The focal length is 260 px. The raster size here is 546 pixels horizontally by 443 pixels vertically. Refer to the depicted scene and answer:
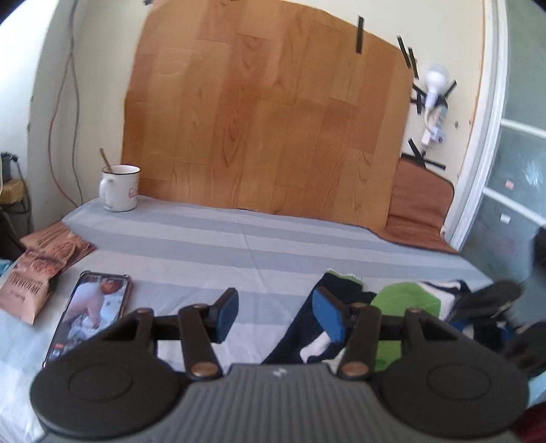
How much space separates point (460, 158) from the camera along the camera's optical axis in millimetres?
716

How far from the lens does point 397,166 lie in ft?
2.194

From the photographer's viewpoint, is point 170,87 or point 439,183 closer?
point 170,87

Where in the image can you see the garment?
[406,300]

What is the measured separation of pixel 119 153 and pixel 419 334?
0.682 meters

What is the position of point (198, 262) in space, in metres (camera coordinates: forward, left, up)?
(0.375, 0.118, -0.046)

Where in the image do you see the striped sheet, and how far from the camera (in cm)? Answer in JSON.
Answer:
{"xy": [239, 245], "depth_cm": 44.5}

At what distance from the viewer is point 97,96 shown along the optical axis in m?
0.455

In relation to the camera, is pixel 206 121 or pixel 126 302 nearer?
pixel 126 302

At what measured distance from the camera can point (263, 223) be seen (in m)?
0.579

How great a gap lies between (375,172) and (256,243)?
419 mm

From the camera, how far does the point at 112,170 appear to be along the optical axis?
48.4cm

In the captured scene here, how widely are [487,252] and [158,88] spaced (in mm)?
1079

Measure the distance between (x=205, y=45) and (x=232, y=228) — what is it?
16.92 inches

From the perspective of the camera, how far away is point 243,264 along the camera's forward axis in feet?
1.292

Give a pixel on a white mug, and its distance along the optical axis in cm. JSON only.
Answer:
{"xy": [119, 187], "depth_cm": 44.6}

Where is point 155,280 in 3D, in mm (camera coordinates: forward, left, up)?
(313, 161, -66)

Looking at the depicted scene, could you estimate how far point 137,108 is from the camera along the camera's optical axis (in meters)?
0.496

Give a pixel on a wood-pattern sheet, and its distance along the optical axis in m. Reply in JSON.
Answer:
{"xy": [273, 119], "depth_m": 0.574}

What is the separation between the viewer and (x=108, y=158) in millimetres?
533

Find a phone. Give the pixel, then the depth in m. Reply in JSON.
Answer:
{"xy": [90, 314], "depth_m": 0.213}

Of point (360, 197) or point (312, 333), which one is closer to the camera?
point (312, 333)
